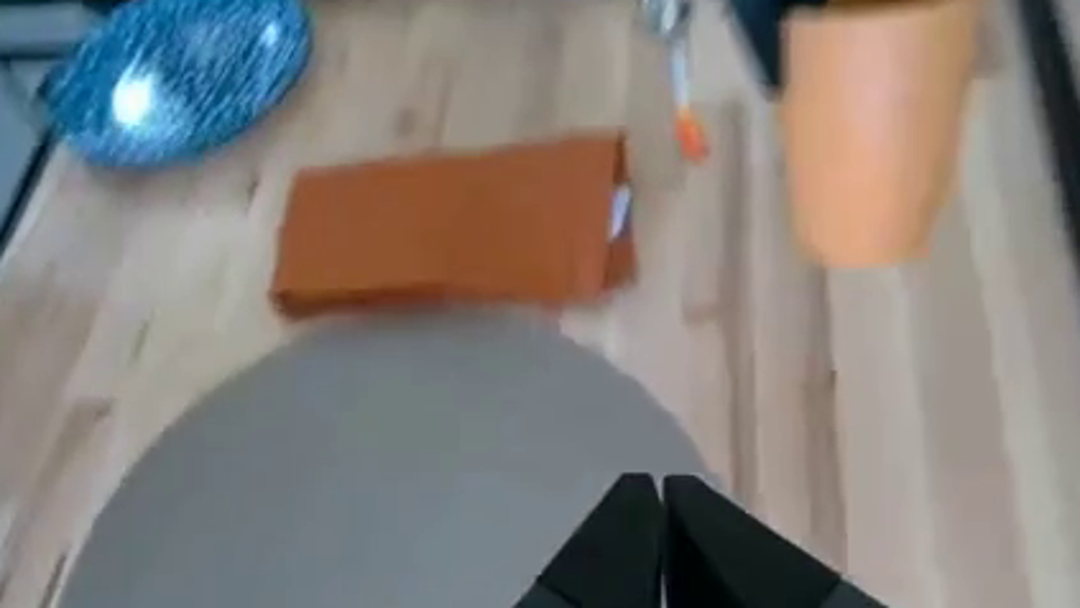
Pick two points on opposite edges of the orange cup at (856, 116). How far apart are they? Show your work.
Physical size ≈ 6.8 cm
Endpoints: (781, 111), (962, 123)
Apparent size = √((962 - 781)² + (123 - 111)²) = 181 px
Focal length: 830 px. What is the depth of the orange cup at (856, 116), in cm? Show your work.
Distance = focal length × physical size / apparent size = 830 × 6.8 / 181 = 31.2 cm
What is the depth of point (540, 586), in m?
0.072
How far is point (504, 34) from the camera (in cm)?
63.9
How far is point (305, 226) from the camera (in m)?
0.552
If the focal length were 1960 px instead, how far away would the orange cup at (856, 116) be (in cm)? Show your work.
Distance = focal length × physical size / apparent size = 1960 × 6.8 / 181 = 73.6 cm
